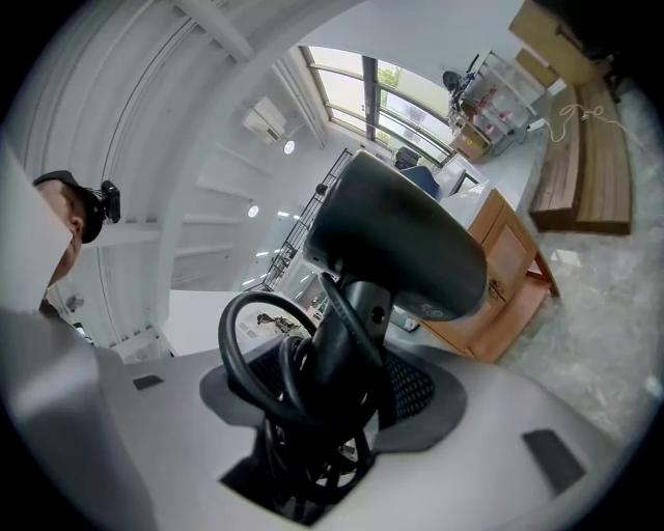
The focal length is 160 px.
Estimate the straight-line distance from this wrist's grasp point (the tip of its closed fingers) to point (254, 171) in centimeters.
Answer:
694.2

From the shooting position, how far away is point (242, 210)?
5.998 metres

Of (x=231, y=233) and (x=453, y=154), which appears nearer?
(x=453, y=154)

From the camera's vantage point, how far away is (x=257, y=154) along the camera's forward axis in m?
4.741

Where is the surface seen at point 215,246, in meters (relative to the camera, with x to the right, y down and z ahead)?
(-5.150, -0.682, 5.925)

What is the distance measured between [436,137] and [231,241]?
8.423m

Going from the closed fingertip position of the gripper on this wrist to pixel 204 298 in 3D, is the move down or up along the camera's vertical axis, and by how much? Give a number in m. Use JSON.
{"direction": "down", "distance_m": 0.865}

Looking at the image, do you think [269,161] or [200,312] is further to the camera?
[269,161]

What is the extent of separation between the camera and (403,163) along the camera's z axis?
12.930 feet

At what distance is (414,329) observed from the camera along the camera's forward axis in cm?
104.6

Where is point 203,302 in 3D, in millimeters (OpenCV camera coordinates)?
(-3087, 978, 3072)

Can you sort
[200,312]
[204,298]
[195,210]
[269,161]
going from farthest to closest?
[269,161] > [195,210] > [204,298] > [200,312]

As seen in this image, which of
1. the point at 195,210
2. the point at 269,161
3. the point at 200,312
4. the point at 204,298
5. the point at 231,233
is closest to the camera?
the point at 200,312

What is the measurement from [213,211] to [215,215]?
21.5 centimetres

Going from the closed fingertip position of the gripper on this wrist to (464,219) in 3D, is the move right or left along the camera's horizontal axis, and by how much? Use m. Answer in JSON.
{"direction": "right", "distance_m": 0.494}

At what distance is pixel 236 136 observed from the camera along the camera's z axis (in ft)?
11.978

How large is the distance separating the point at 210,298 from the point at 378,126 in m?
6.717

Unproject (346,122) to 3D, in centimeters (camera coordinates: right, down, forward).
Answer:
(50.3, -505.6, 455.2)

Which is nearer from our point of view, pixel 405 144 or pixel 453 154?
pixel 453 154

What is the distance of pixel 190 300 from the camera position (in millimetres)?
2780

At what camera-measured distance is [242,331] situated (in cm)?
316.9

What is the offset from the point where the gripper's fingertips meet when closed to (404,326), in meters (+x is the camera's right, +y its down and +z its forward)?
(0.574, 0.456, 1.009)

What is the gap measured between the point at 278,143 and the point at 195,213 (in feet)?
13.157

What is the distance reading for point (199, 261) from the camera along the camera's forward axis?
18.477ft

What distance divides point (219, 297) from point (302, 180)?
5.811m

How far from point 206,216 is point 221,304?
3588mm

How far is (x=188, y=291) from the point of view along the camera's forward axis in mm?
3010
